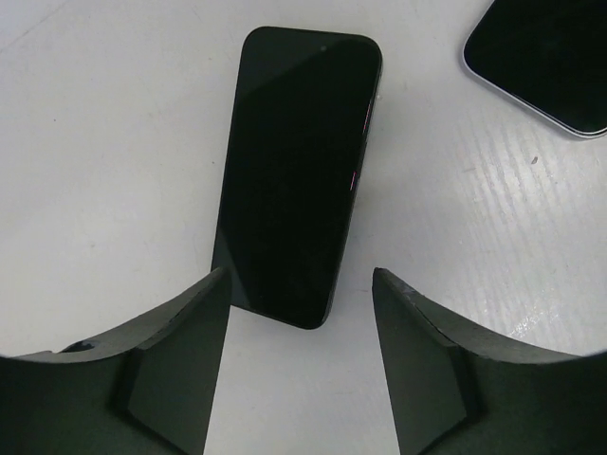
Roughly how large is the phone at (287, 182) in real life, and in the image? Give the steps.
True size ~ 14.6 cm
Edge pixels: (261, 314), (317, 31)
Size in the image = sqrt((317 - 261)**2 + (314 - 31)**2) = 288 px
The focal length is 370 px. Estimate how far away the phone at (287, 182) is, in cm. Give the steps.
Distance from the camera = focal length * true size / size in the image = 370 * 14.6 / 288 = 18.8 cm
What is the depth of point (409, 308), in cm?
10.1
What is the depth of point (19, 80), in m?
0.239
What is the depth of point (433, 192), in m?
0.174
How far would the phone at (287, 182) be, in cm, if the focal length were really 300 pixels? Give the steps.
Distance from the camera = focal length * true size / size in the image = 300 * 14.6 / 288 = 15.2 cm
